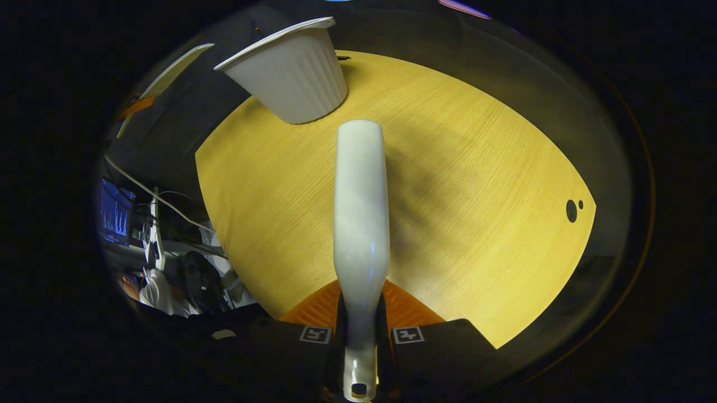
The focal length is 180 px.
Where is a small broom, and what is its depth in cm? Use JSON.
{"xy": [361, 212], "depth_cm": 10.8}
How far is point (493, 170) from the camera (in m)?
0.237
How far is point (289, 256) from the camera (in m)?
0.283
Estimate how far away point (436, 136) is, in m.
0.268
